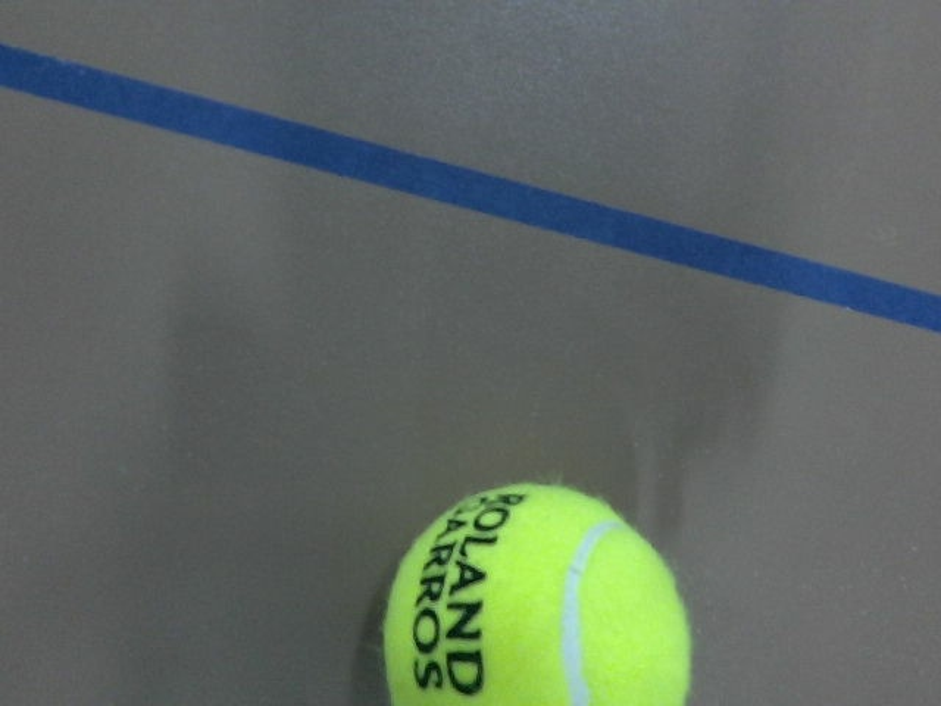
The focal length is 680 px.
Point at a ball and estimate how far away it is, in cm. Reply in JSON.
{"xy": [531, 599], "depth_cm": 12.9}
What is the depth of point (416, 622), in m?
0.138
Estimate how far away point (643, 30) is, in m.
0.179
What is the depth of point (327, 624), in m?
0.188
